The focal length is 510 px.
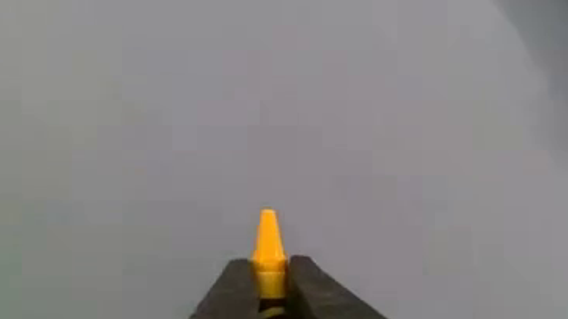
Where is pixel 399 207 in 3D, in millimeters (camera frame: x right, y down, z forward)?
(35, 15, 160)

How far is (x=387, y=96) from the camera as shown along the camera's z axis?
0.538 feet

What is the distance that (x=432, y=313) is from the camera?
157 mm

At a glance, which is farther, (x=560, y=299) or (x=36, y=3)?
(x=560, y=299)

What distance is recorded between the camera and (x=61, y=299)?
0.444 ft

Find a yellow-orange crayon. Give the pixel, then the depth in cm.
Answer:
(266, 244), 10.2 cm

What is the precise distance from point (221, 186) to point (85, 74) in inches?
2.03

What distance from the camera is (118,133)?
0.145 metres

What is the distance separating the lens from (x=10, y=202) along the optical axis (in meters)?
0.136

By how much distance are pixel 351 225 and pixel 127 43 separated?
0.086 meters

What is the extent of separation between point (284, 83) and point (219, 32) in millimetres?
25

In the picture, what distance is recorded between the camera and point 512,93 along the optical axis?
0.567 ft

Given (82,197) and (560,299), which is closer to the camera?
(82,197)

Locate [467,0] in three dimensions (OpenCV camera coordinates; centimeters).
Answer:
(5.7, -5.0, 17.4)

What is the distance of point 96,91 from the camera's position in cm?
14.5

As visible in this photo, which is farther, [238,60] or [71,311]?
[238,60]

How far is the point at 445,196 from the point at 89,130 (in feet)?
0.358

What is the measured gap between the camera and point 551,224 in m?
0.169
